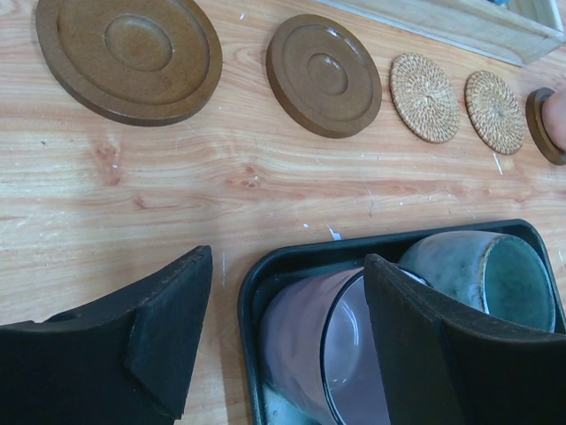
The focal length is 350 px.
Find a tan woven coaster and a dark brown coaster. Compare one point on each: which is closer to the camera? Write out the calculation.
Tan woven coaster: at (425, 102), depth ≈ 34.8 cm
Dark brown coaster: at (140, 62), depth ≈ 22.2 cm
Comparison: 22.2 < 34.8
Answer: dark brown coaster
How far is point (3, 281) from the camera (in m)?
0.17
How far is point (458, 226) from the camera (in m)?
0.31
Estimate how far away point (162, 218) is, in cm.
21.4
